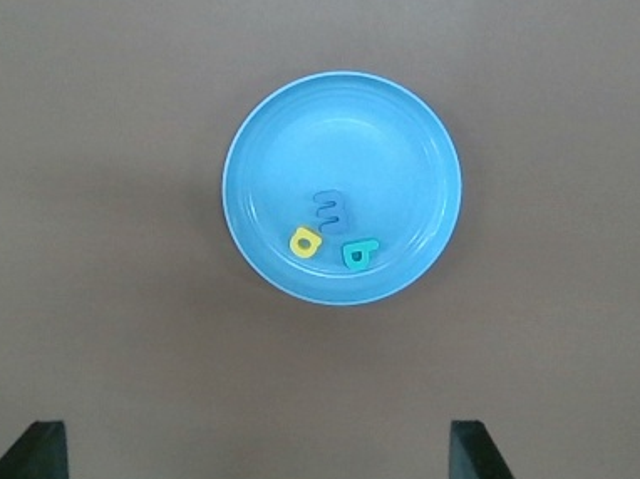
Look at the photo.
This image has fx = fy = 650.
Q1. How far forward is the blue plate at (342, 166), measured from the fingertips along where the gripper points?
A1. 39.4 cm

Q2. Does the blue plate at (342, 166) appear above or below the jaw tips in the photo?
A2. above

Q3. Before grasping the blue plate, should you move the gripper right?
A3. yes

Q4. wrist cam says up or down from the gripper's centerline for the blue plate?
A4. up

